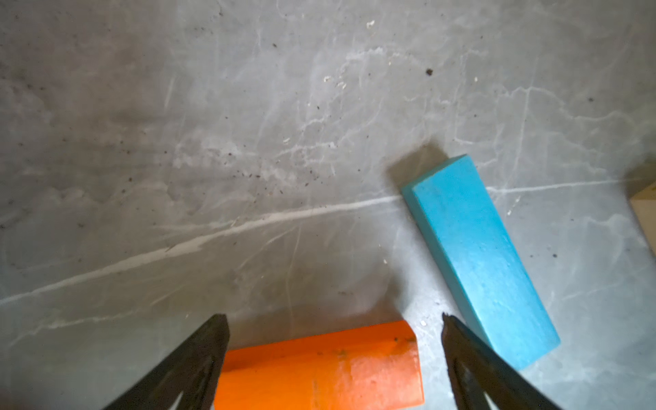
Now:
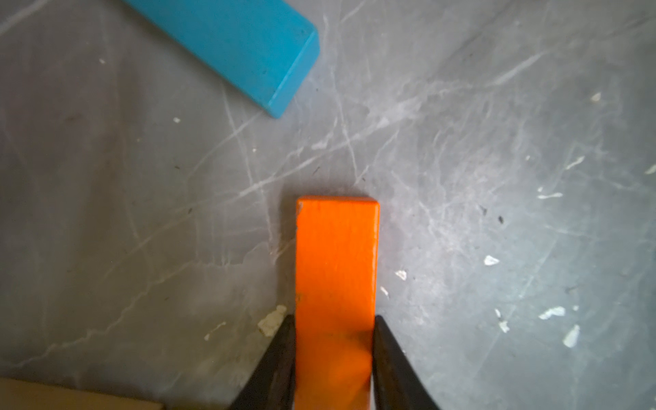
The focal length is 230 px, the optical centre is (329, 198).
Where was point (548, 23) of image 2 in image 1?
out of view
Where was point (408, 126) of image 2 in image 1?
[586, 388]
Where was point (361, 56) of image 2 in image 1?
[570, 329]
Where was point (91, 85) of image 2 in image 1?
[372, 277]
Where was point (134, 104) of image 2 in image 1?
[399, 303]
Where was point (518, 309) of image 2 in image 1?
out of view
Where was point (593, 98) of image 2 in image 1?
out of view
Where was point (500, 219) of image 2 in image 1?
out of view
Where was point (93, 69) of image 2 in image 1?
[379, 267]
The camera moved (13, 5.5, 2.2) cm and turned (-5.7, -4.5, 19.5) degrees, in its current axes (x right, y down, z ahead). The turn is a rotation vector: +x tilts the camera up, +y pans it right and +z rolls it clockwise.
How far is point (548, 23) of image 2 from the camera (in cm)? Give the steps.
Same point in image 1: out of view, so can't triangulate
Estimated depth ~ 8.5 cm
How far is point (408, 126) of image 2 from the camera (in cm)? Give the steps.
Same point in image 1: (586, 388)
Lens distortion: small, but non-square pixels can throw off triangulation
Estimated depth ~ 8.9 cm
